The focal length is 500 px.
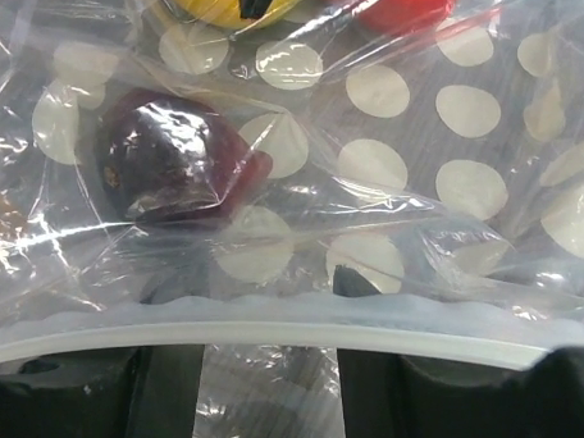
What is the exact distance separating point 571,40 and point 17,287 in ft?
0.959

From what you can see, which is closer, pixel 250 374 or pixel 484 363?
pixel 484 363

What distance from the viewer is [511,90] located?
0.243m

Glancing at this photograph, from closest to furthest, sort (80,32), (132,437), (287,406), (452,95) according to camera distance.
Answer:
(132,437), (287,406), (80,32), (452,95)

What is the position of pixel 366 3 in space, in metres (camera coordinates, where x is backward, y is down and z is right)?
(-0.216, -0.093, 0.032)

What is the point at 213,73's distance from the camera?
0.221 meters

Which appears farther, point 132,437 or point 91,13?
point 91,13

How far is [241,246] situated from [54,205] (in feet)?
0.228

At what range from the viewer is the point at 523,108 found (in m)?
0.240

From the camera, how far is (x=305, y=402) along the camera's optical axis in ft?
0.519

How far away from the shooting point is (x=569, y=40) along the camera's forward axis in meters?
0.273

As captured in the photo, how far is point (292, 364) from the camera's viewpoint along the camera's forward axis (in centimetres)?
16.3

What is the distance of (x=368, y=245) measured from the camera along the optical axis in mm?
202

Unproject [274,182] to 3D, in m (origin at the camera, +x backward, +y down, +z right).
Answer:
(-0.202, -0.015, -0.007)

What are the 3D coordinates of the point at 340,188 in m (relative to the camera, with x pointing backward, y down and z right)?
(-0.205, -0.012, 0.019)

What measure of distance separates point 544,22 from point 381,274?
0.590 feet

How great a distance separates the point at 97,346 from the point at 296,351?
0.300ft

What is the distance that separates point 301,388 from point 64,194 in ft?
0.357

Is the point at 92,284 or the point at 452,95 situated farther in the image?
the point at 452,95

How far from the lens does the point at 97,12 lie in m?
0.213

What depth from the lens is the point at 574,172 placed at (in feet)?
0.763

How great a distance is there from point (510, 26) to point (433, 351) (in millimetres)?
237

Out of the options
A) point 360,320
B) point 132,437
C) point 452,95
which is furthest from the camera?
point 452,95
